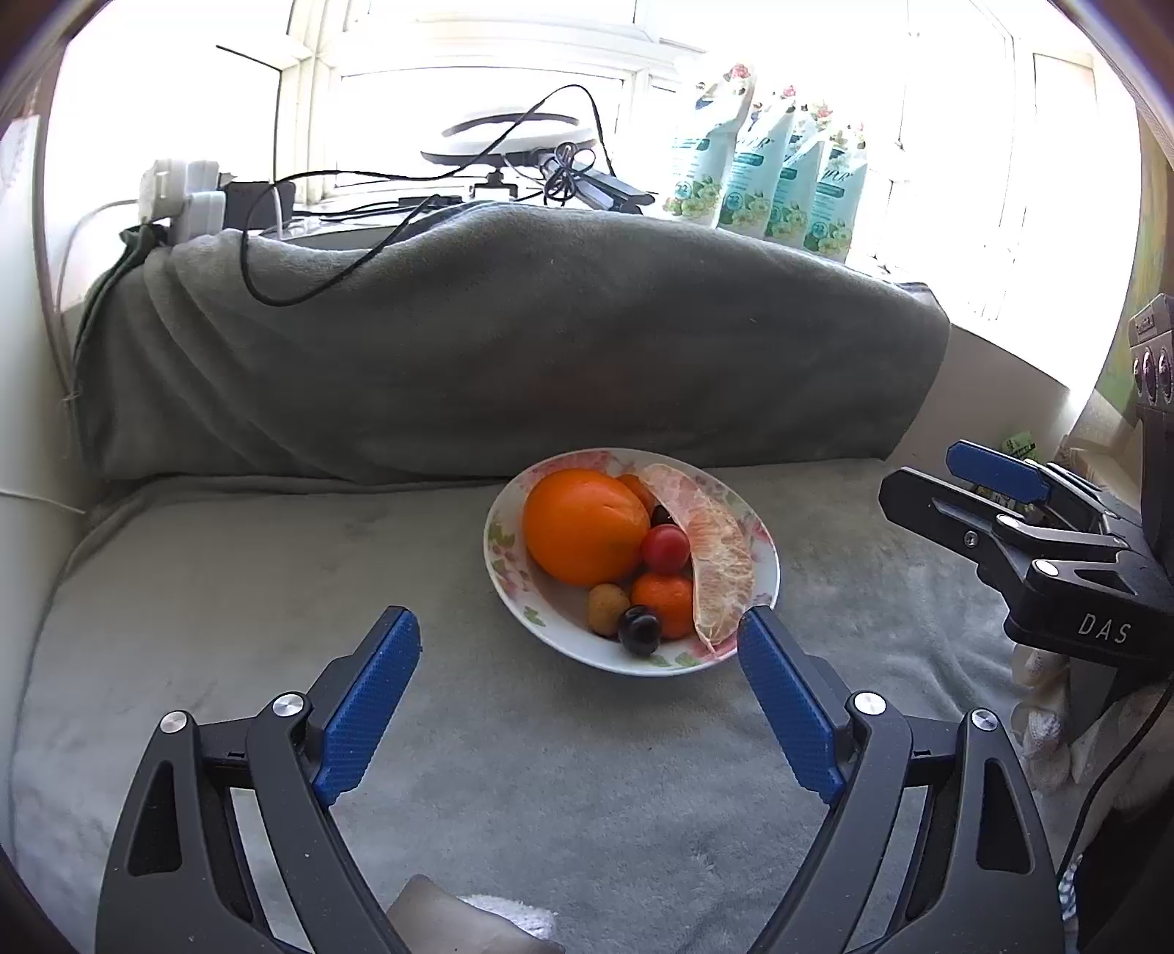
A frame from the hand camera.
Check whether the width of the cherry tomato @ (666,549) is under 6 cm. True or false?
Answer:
true
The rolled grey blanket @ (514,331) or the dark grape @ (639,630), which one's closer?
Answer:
That's the dark grape.
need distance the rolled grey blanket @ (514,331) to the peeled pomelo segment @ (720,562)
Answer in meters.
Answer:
Somewhere around 0.175 m.
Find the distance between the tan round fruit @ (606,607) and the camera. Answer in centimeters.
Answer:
The camera is 22.2 cm from the tan round fruit @ (606,607).
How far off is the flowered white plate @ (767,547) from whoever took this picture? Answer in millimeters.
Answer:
The camera is 267 mm from the flowered white plate @ (767,547).
